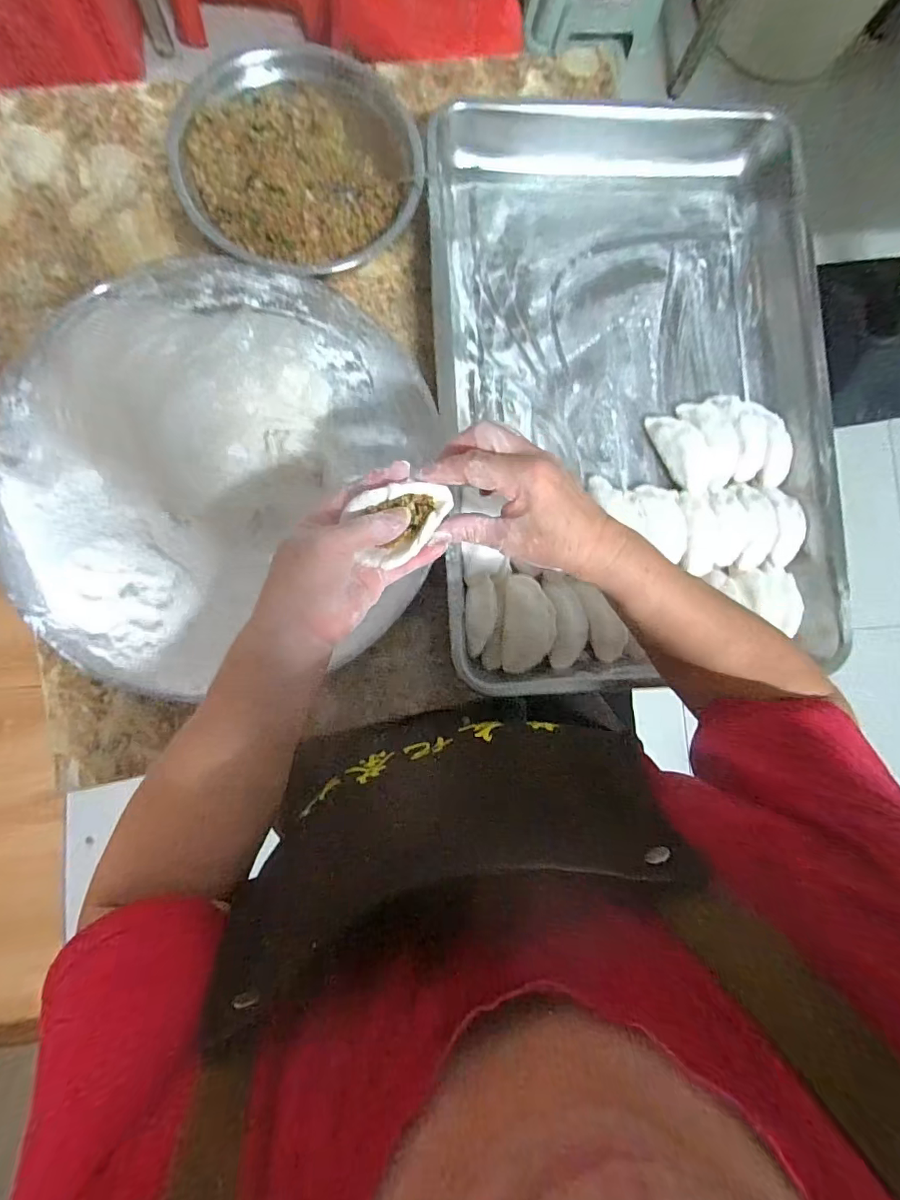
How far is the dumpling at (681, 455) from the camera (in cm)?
50.7
